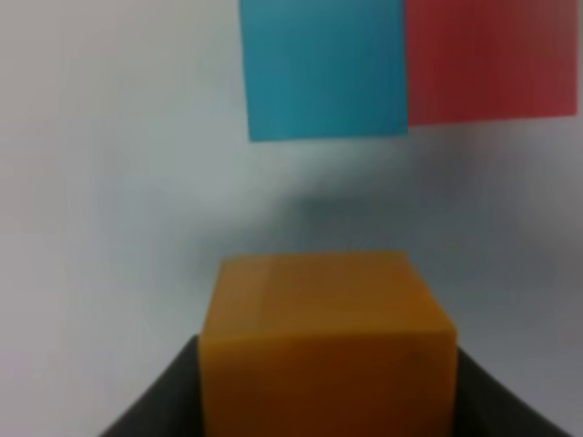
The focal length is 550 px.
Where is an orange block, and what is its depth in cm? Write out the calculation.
Pixel: (328, 346)
Endpoints: (199, 344), (456, 344)
Apparent span = 456 - 199 = 257 px
True span ~ 4.8 cm
Distance from the camera = focal length * true span / apparent span = 550 * 4.8 / 257 = 10.3 cm
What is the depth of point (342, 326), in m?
0.106
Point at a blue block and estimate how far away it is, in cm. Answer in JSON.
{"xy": [323, 64], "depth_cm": 17.6}
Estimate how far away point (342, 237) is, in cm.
18.5
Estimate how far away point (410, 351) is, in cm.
10.5
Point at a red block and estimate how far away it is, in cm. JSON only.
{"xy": [492, 59], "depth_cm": 17.1}
